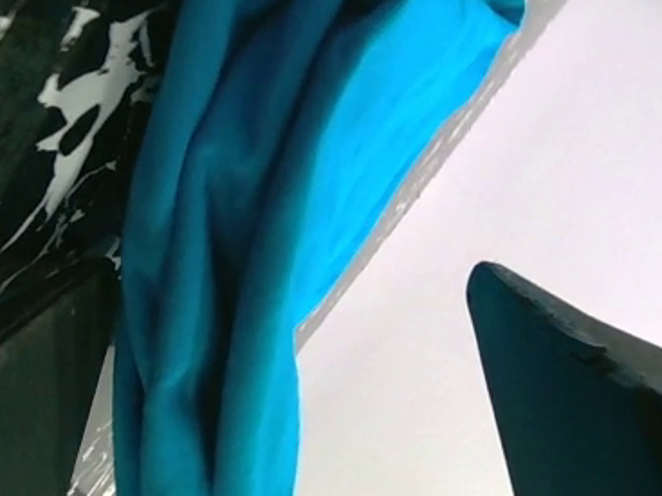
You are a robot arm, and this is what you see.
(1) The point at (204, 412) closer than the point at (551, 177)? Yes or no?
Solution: yes
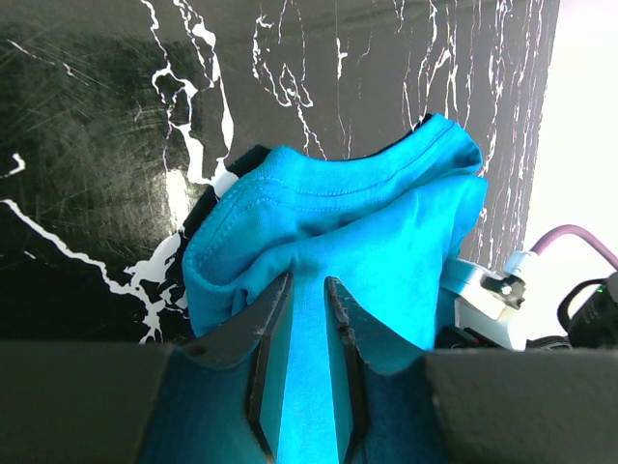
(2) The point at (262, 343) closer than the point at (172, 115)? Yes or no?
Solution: yes
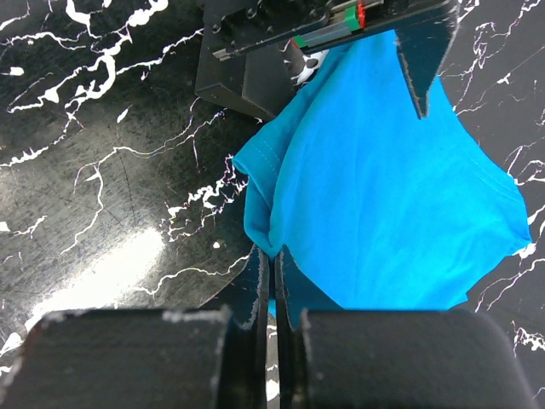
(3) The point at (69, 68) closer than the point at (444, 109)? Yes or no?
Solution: yes
